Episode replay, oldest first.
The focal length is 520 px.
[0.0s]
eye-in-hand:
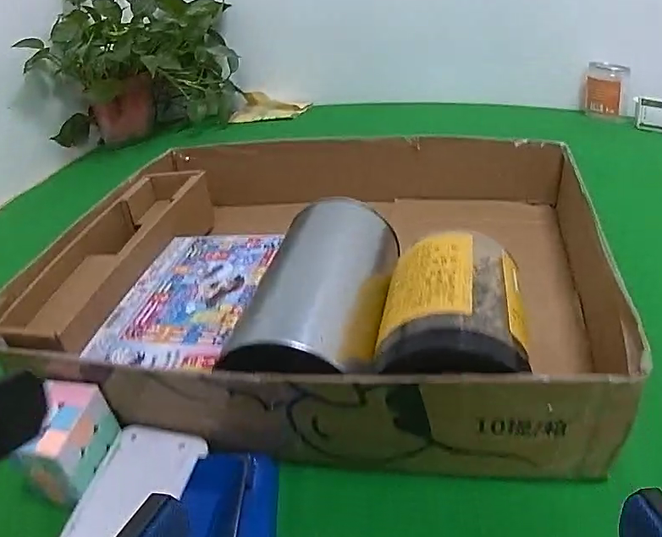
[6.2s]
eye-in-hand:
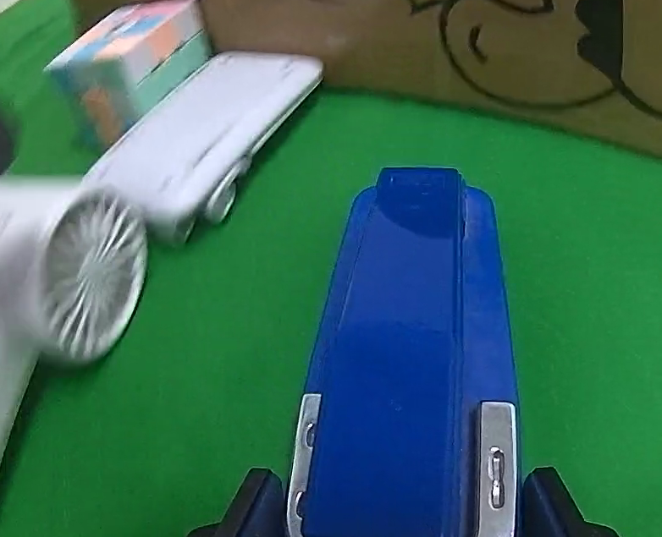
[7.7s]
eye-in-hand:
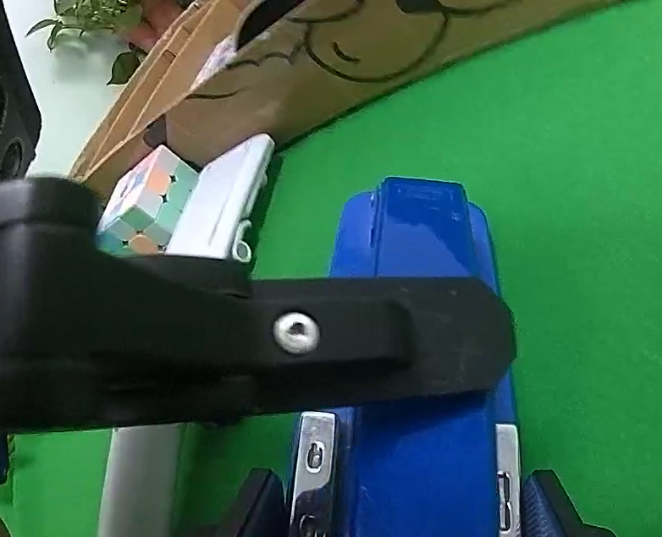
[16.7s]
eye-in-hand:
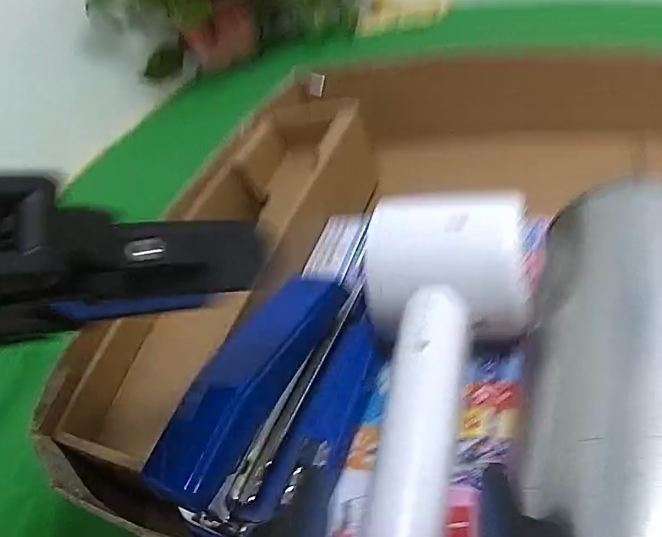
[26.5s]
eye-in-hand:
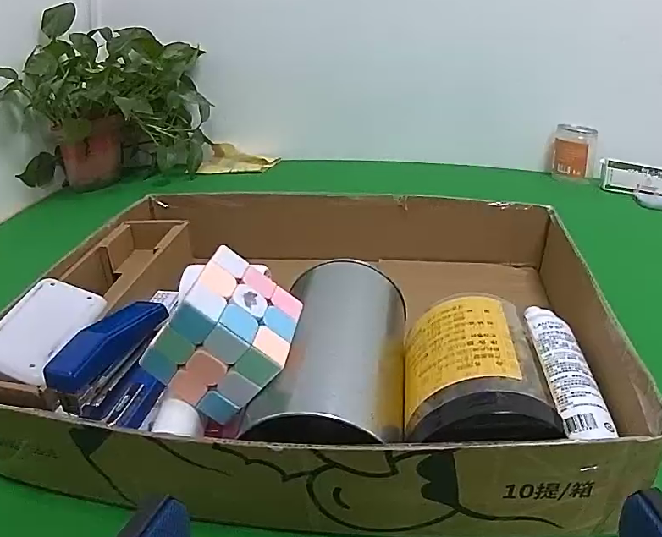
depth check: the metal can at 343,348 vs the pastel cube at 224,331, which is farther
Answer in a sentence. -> Between the metal can at 343,348 and the pastel cube at 224,331, the greater distance from the camera belongs to the metal can.
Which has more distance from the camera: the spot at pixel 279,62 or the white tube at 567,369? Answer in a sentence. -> Comparing the spot at pixel 279,62 and the white tube at 567,369, the more distant object is the spot at pixel 279,62.
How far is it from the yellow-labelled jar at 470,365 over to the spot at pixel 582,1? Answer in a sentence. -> Going straight from the yellow-labelled jar at 470,365 to the spot at pixel 582,1 covers 93.0cm.
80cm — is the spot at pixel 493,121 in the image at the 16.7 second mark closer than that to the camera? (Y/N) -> Y
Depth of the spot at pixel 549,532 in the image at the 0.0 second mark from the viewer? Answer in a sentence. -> Relative to the camera, the spot at pixel 549,532 in the image at the 0.0 second mark sits at a depth of 22.1cm.
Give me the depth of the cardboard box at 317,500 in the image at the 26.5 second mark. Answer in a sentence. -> The photo places the cardboard box at 317,500 in the image at the 26.5 second mark at a depth of 24.0cm.
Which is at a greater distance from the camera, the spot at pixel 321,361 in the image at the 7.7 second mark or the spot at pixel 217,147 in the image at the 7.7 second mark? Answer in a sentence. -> Between the spot at pixel 217,147 in the image at the 7.7 second mark and the spot at pixel 321,361 in the image at the 7.7 second mark, the one that lies farther from the camera is the spot at pixel 217,147 in the image at the 7.7 second mark.
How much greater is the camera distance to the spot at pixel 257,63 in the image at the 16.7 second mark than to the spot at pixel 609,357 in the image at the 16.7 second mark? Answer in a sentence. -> The range offset of the spot at pixel 257,63 in the image at the 16.7 second mark beyond the spot at pixel 609,357 in the image at the 16.7 second mark is 71.9cm.
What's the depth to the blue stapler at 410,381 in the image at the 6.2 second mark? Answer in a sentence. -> Looking through the camera, the blue stapler at 410,381 in the image at the 6.2 second mark is about 9.6cm away.
